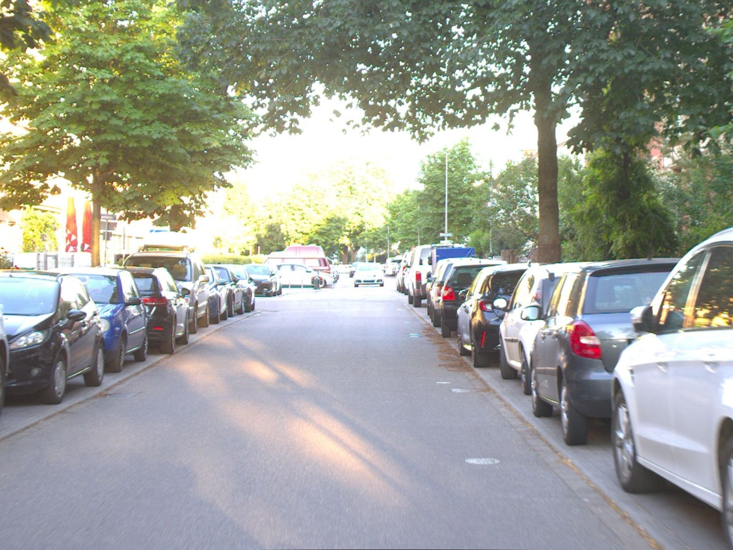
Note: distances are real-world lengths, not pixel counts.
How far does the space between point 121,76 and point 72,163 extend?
10.9 ft

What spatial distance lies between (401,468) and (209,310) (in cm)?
2129

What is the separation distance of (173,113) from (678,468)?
25401 millimetres

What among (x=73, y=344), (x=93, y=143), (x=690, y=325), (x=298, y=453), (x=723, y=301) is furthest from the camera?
(x=93, y=143)

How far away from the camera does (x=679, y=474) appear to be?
28.9 ft

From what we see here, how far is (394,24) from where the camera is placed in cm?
2303

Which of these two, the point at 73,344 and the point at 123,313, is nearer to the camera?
the point at 73,344

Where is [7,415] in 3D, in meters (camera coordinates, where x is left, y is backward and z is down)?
(3.38, -14.82, 1.31)

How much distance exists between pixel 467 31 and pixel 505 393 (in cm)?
778

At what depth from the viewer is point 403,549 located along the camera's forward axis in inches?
329

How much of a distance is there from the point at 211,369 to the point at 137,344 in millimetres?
1237

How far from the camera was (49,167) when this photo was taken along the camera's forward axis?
34214 millimetres

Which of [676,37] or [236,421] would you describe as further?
[676,37]

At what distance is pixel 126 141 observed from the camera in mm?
32771

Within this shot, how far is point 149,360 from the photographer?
80.1 feet

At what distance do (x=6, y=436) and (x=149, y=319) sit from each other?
342 inches

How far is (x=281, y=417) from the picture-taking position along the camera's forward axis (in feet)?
51.7

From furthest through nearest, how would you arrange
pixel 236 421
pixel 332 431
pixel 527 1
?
pixel 527 1 → pixel 236 421 → pixel 332 431

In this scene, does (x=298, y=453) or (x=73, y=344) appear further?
(x=73, y=344)

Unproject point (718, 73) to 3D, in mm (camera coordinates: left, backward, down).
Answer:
(-5051, -22494, -2874)

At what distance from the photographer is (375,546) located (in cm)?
834

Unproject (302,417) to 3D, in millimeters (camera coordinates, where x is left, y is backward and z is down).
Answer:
(638, -15730, 1415)

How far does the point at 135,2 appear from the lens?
33608 millimetres
